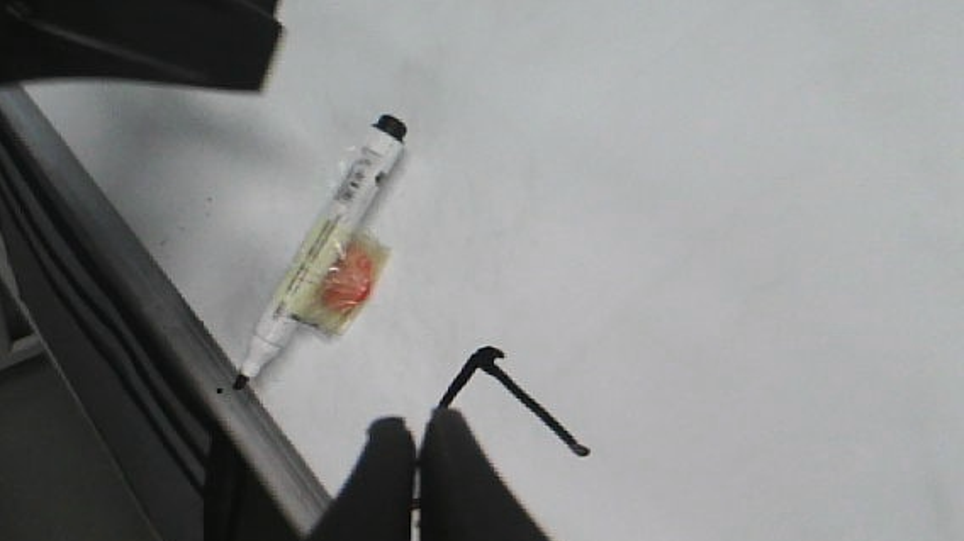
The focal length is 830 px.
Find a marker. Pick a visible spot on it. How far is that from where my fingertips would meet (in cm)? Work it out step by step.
Where the fingertips would meet: at (432, 475), depth ≈ 11.7 cm
Marker: at (343, 216), depth ≈ 34.8 cm
Forward = object depth − fingertip depth = 34.8 − 11.7 = 23.1 cm
Right of the fingertips ≈ -3.6 cm
Down from the fingertips ≈ -4.6 cm
Distance = √(forward² + right² + down²) = √(23.1² + (-3.6)² + (-4.6)²) = 23.8 cm
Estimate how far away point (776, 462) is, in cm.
28.1
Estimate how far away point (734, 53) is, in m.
0.314
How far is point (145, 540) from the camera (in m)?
1.110
